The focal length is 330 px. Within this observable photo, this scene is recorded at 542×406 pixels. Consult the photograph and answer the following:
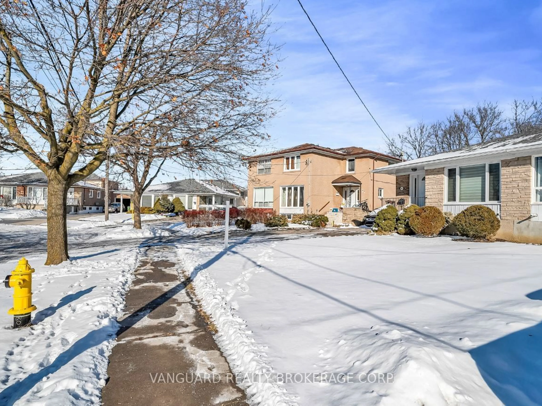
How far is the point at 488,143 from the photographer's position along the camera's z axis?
16668mm

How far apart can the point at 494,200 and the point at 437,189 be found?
8.55 ft

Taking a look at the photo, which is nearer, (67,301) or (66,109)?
(67,301)

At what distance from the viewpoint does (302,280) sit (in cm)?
733

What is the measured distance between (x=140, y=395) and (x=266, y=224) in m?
21.2

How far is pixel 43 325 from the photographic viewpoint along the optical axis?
190 inches

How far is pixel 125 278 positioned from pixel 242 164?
14.1ft

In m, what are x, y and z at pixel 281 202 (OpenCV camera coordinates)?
(1.06, -0.08, 32.44)

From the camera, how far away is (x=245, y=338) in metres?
4.27

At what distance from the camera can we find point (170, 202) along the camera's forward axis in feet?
144

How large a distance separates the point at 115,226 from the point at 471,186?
23.1 metres

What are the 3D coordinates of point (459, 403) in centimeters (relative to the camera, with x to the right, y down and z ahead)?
(151, 161, 267)

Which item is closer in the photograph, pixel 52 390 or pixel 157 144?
pixel 52 390

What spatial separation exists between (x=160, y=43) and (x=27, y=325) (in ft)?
20.8

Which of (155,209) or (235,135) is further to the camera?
(155,209)

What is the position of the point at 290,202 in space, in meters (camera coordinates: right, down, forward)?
(1.88, -0.08, 31.89)

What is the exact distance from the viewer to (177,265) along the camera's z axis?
9751mm

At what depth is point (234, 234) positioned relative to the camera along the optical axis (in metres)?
18.8

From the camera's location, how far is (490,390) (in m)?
2.87

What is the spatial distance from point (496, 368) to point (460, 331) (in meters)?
0.66

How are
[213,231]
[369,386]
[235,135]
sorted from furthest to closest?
[213,231] > [235,135] > [369,386]

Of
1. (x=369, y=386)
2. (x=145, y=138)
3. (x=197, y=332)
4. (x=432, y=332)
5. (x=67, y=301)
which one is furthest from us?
(x=145, y=138)

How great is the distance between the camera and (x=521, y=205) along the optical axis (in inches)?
492
